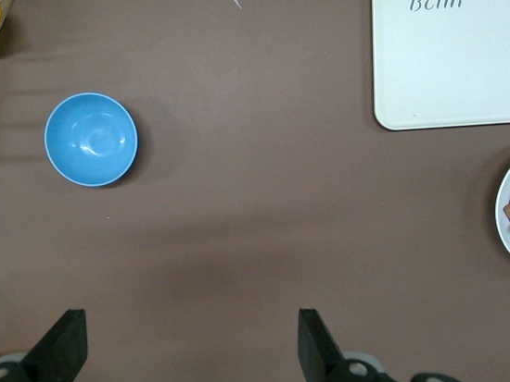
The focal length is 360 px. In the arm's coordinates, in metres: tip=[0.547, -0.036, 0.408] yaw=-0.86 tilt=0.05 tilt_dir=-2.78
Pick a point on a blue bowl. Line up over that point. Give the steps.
Blue bowl: pixel (92, 139)
Where the gripper would land: (214, 185)
Error right in the picture ≈ -0.187 m
Error up in the picture ≈ 0.076 m
Picture right, in the arm's axes = (cos(yaw), sin(yaw)) = (cos(-0.86), sin(-0.86)) = (0.652, -0.758)
Picture up, in the arm's axes = (-sin(yaw), cos(yaw)) = (0.758, 0.652)
Move = error right × picture right + error up × picture up = -0.187 × (0.652, -0.758) + 0.076 × (0.758, 0.652) = (-0.064, 0.191) m
New position = tip + move = (0.547, -0.036) + (-0.064, 0.191) = (0.483, 0.155) m
Length of the move = √((-0.064)² + 0.191²) = 0.201 m
Lined up already (within 0.02 m)? 0.201 ≥ 0.02, so no
